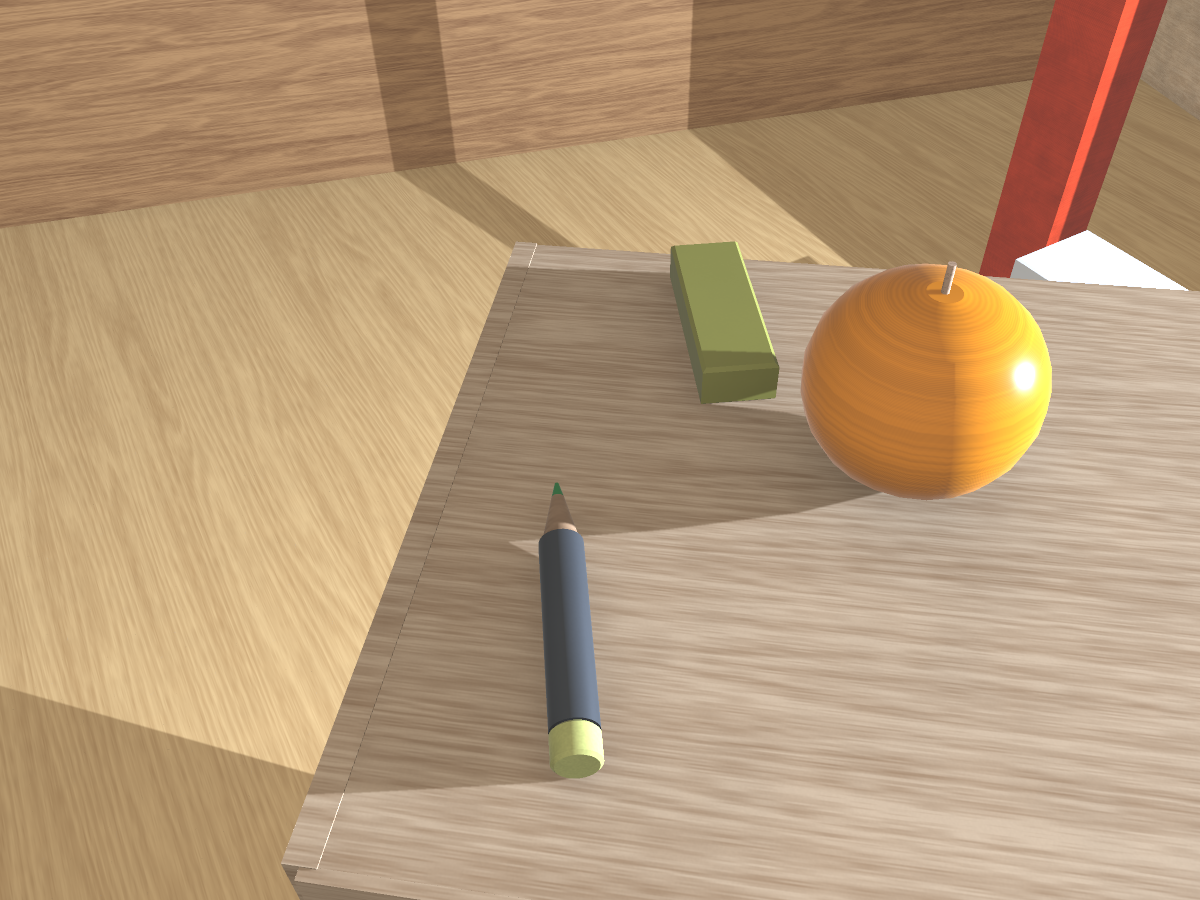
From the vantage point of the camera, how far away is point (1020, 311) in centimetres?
31.7

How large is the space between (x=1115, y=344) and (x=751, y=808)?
248mm

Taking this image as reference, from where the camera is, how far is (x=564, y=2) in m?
3.155

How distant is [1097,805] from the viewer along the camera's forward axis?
273 millimetres

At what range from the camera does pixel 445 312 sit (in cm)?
284.6

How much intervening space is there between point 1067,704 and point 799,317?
187 mm

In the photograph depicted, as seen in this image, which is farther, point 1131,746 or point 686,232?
point 686,232

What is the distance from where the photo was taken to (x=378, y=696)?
0.986ft

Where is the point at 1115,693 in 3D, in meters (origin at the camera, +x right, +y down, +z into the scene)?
(0.146, 0.069, 0.296)

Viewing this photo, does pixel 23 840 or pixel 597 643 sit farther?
pixel 23 840

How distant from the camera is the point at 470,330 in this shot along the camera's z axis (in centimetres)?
278.7

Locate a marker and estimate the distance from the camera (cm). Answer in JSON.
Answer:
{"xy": [568, 647], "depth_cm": 29.4}

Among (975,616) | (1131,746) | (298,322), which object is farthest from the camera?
(298,322)

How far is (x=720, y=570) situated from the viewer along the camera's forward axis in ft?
1.086

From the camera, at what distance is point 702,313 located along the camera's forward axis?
15.66 inches

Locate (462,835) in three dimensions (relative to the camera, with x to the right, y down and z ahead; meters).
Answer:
(-0.035, 0.099, 0.270)

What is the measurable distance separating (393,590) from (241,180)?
3261mm

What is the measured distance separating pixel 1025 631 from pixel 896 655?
0.133 feet
